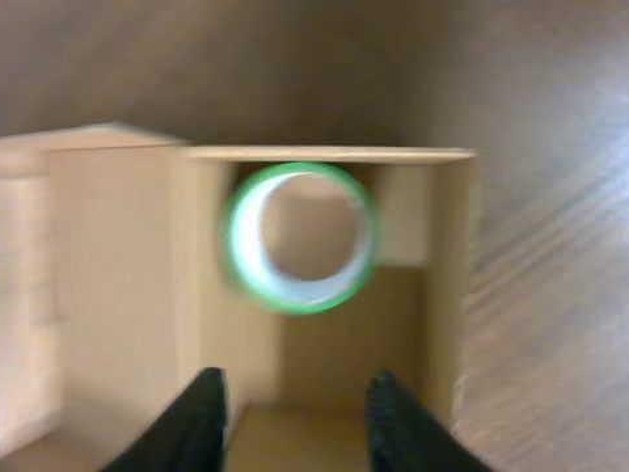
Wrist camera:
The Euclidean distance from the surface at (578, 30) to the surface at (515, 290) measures 17.1 cm.
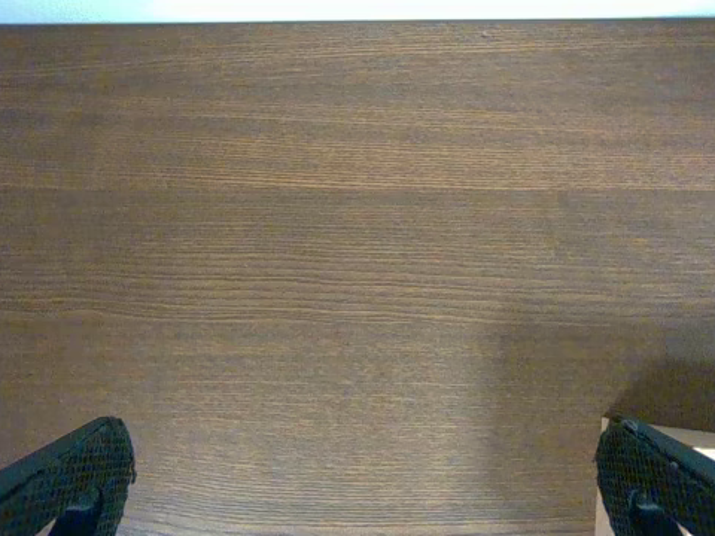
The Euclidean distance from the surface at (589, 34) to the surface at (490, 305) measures 24.0 cm.
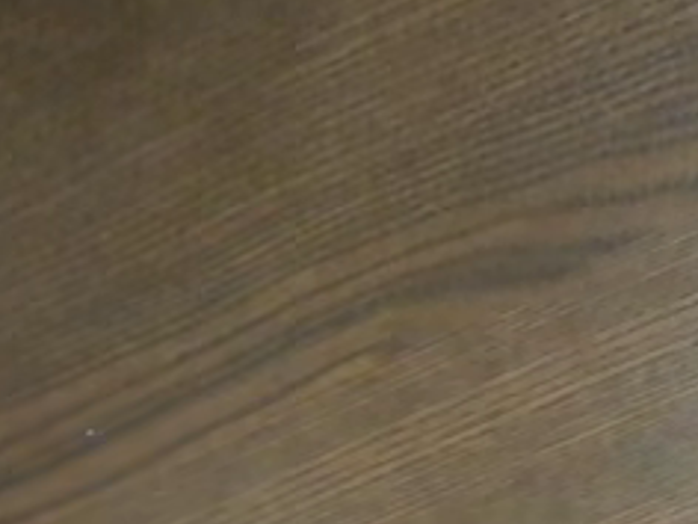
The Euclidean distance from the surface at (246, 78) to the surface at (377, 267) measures 5.3 cm.
